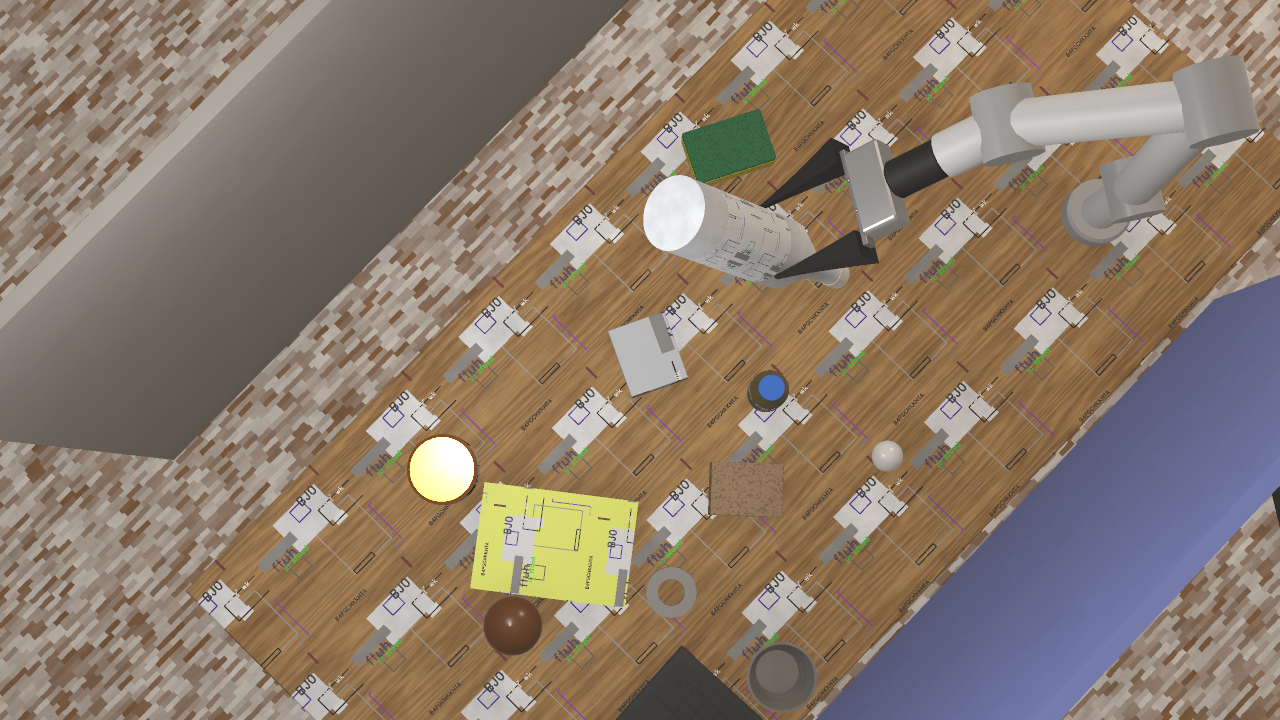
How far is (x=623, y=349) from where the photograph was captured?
2099mm

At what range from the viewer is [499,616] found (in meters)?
2.034

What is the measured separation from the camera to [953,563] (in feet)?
9.075

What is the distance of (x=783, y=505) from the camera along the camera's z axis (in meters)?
2.109

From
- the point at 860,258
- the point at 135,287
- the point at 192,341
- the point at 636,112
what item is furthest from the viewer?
the point at 636,112

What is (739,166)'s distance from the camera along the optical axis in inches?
82.87

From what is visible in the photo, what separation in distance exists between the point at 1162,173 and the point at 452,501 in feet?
2.933

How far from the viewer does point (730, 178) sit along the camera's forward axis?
2.138 meters

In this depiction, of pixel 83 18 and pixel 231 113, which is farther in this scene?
pixel 83 18

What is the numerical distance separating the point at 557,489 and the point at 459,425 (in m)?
0.143

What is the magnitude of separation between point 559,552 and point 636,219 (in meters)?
0.418

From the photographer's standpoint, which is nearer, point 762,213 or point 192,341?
point 762,213

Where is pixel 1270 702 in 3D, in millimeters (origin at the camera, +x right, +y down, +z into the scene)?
(996, 541, 2746)

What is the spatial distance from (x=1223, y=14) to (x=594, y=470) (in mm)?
1428

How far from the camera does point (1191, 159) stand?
1.661 m

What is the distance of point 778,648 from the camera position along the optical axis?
2069mm

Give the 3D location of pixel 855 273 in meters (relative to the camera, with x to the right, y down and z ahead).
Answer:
(0.264, -0.106, 2.133)

